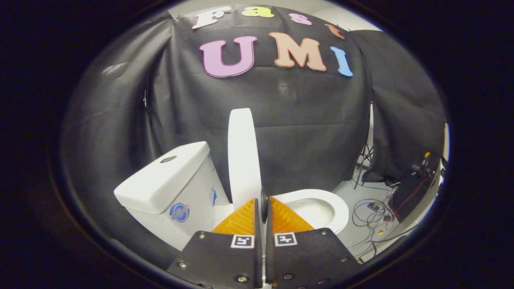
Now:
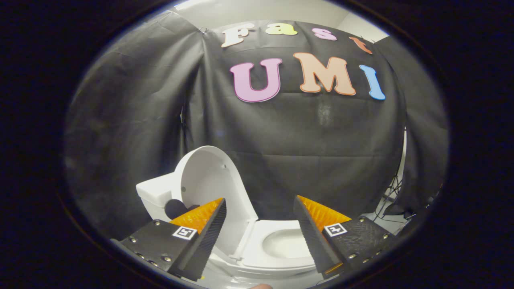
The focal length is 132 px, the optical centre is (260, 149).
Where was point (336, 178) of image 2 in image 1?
[313, 146]
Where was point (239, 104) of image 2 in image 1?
[209, 80]
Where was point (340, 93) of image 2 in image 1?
[312, 68]
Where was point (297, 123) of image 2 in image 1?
[271, 95]
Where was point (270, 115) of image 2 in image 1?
[242, 88]
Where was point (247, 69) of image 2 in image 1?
[219, 46]
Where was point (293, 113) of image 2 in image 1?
[266, 86]
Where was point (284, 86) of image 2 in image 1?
[258, 61]
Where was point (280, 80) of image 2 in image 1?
[254, 55]
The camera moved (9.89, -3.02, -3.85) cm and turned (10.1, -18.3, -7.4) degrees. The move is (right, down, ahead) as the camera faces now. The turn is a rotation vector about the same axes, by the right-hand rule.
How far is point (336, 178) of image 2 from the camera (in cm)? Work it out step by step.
Match in image 1: (313, 146)
Lens distortion: too large to triangulate
Depth by eye ≈ 64.5 cm
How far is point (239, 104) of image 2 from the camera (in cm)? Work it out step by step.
Match in image 1: (209, 80)
Lens distortion: too large to triangulate
Depth by eye ≈ 71.3 cm
